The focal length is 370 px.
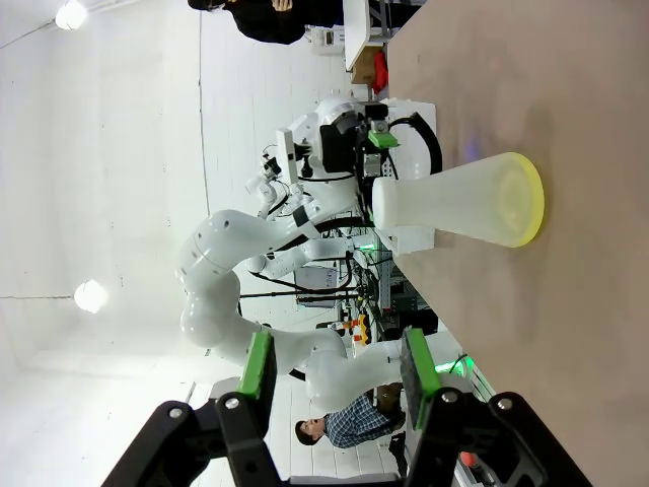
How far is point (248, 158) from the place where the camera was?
4.113 m

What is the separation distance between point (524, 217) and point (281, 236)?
41.3 centimetres

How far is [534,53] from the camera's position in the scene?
0.984ft

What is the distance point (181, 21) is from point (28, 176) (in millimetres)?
2660

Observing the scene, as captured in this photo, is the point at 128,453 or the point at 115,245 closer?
the point at 128,453

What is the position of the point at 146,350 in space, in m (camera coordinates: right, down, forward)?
(-2.141, 1.206, 3.904)

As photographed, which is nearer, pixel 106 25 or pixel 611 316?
pixel 611 316

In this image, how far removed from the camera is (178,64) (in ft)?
11.868

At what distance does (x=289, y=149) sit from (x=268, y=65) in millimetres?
3940

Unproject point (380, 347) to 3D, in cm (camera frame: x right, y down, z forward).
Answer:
(13.2, 23.8, 86.4)

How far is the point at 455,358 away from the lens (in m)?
0.821

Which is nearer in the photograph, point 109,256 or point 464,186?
point 464,186

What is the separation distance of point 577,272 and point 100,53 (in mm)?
4864

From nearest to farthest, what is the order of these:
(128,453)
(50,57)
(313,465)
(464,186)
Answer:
(128,453), (464,186), (313,465), (50,57)

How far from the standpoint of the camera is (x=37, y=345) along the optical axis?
3736mm

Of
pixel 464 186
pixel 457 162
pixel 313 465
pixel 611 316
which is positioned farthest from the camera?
pixel 313 465

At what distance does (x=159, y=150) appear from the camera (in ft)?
12.690

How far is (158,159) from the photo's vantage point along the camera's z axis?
12.786ft

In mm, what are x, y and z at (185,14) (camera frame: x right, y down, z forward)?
(-1641, -2724, 3434)

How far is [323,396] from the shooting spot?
78.7 cm

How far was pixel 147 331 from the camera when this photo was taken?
4245mm

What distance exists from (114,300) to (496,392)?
4.844 m

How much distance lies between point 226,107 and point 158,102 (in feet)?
2.682
